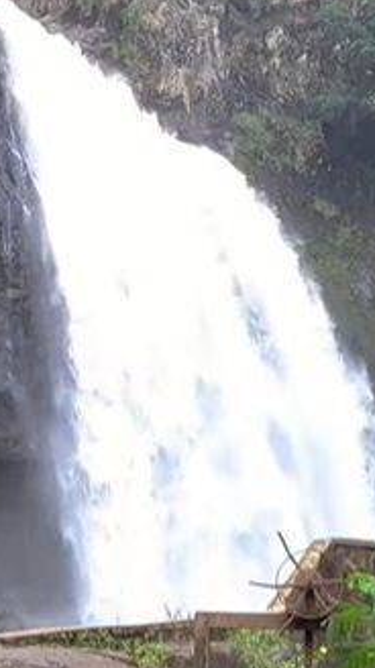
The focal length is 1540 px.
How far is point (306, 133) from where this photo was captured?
28547mm

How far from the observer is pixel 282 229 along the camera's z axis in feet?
87.2

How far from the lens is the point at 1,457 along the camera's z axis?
19250 mm

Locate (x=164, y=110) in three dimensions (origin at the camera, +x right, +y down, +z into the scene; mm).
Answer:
(-415, -3942, 27037)

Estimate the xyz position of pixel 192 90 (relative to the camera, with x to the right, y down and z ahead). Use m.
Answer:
(0.09, -4.39, 27.53)

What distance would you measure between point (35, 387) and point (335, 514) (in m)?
5.25

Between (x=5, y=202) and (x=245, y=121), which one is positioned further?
(x=245, y=121)

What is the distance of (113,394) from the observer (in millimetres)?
20280

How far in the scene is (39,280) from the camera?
67.6 ft

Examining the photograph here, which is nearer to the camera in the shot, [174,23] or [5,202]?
[5,202]

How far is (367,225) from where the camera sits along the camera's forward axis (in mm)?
29224

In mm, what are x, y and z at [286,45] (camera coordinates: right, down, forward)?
(1889, -5506, 29125)

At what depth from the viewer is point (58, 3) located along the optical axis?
27839 mm

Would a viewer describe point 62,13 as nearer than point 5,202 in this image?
No

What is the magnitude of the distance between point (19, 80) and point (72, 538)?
23.1 ft

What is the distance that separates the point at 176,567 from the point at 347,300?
29.9ft

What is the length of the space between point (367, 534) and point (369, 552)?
12497 millimetres

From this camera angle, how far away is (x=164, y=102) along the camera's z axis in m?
27.1

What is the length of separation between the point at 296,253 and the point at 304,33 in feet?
17.9

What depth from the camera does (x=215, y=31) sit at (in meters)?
28.5

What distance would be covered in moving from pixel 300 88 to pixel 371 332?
16.1ft
